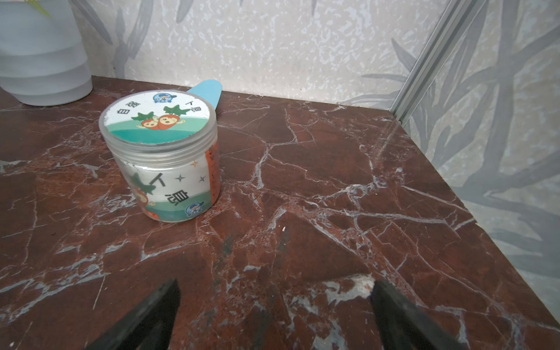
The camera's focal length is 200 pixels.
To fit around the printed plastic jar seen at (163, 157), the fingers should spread 8 cm.
